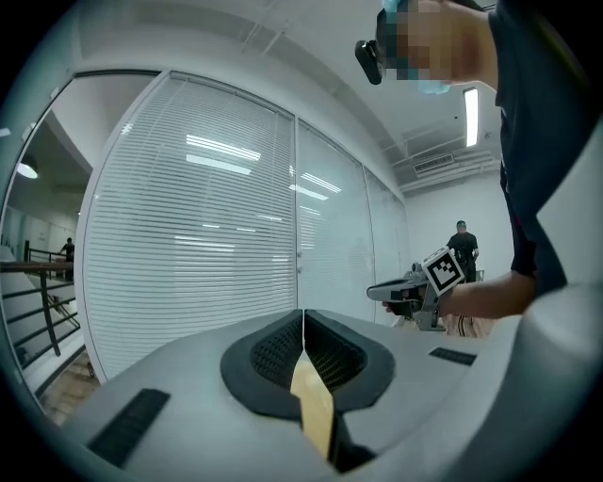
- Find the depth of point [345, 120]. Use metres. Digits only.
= 1.688
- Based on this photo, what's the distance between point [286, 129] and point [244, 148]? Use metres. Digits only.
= 0.482
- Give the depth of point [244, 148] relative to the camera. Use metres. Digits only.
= 0.774
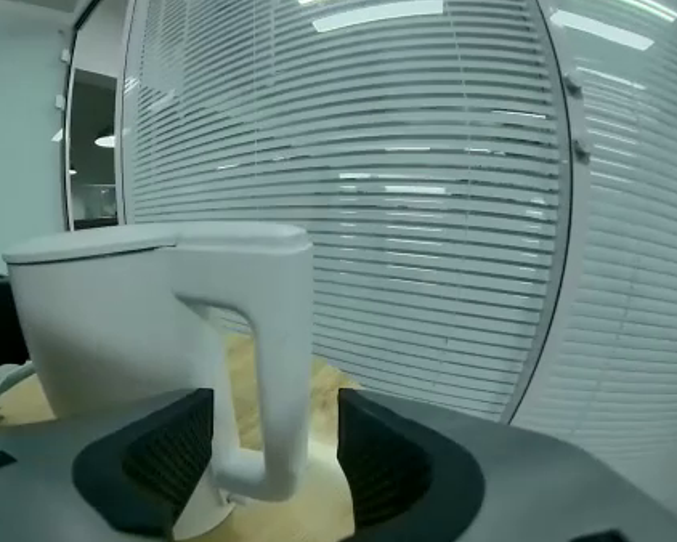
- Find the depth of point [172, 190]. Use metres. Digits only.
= 0.535
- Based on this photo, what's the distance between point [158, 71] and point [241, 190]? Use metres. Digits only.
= 0.530
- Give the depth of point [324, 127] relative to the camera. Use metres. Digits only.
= 0.408
